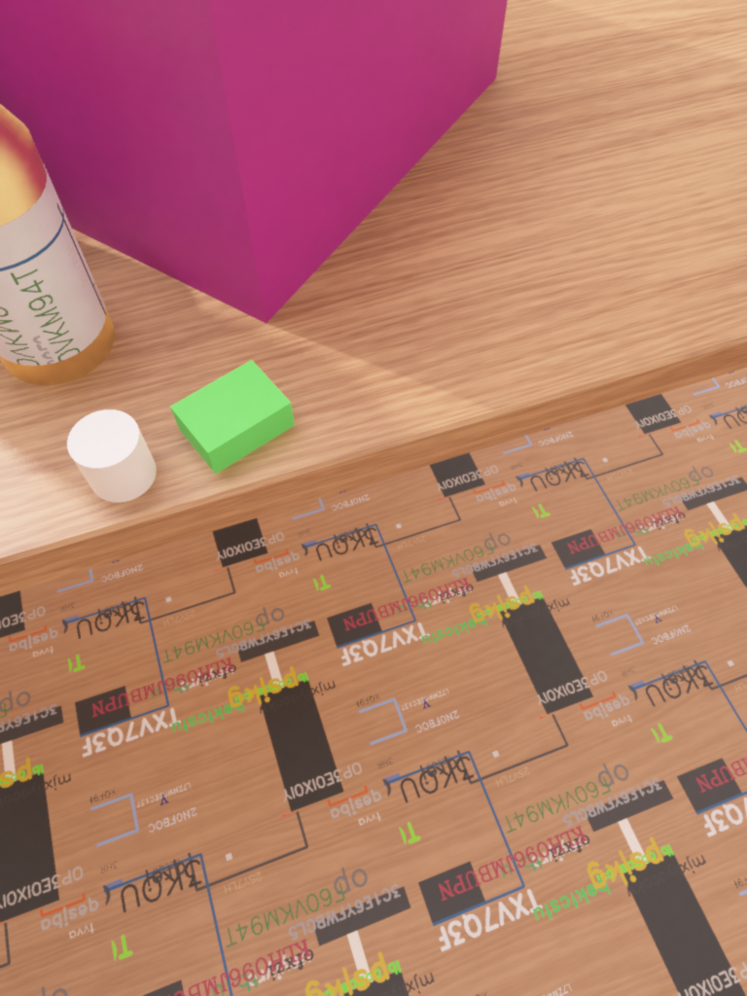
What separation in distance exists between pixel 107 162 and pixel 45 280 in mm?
78

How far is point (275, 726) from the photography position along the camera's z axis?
104.4 centimetres

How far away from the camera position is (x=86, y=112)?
1.081 ft

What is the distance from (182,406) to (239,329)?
68 millimetres

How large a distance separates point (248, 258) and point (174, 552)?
89.7 centimetres

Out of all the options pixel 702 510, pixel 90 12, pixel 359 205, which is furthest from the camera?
pixel 702 510

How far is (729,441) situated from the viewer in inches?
50.80

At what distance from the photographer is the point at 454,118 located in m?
0.464

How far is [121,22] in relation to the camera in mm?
277

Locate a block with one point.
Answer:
(233, 415)

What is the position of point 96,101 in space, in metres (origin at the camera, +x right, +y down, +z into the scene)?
(-0.121, -0.173, 0.320)

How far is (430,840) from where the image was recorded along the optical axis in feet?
3.180

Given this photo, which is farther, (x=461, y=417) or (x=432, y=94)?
(x=432, y=94)

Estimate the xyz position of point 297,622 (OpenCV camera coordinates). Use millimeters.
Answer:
(-117, 190, 1122)

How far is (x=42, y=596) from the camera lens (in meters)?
1.142

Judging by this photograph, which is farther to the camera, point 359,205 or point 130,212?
point 359,205

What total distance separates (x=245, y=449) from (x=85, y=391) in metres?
0.090

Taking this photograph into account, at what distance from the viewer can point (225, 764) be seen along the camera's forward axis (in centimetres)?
101.8
